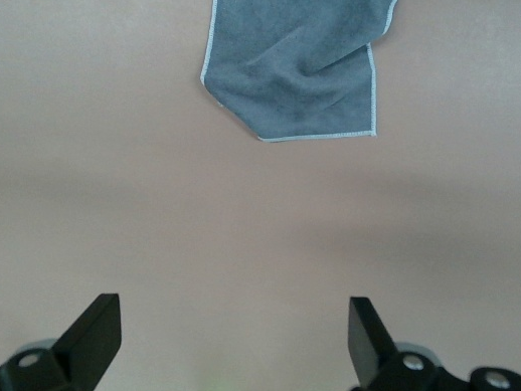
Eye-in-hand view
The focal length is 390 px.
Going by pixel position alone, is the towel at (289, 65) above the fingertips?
Yes.
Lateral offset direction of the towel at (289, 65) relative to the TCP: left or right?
Right.
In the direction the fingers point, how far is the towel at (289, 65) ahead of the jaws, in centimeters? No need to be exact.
38 cm.
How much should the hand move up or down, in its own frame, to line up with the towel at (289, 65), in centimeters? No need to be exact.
15 cm up.
